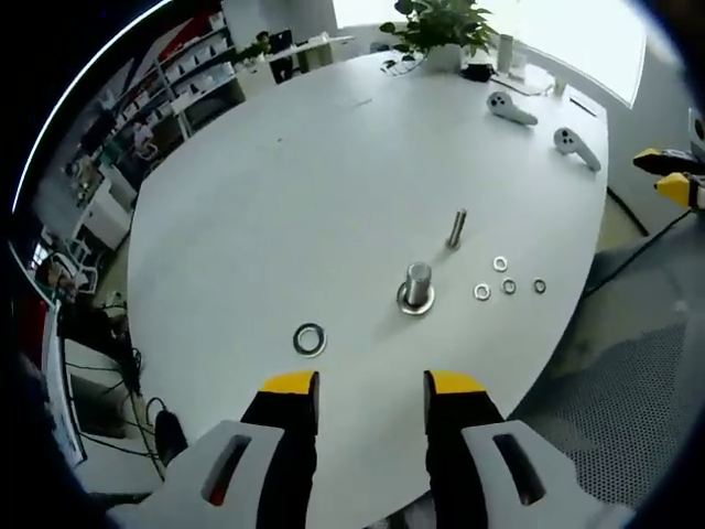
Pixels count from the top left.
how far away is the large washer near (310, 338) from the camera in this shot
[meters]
0.229 meters
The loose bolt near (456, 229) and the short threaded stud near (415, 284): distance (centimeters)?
8.9 centimeters
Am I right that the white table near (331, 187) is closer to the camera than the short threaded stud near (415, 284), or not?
No
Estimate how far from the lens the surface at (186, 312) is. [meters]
0.261 meters
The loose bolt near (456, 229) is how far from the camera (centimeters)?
22.6 centimeters
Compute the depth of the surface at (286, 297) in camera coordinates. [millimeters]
255 millimeters
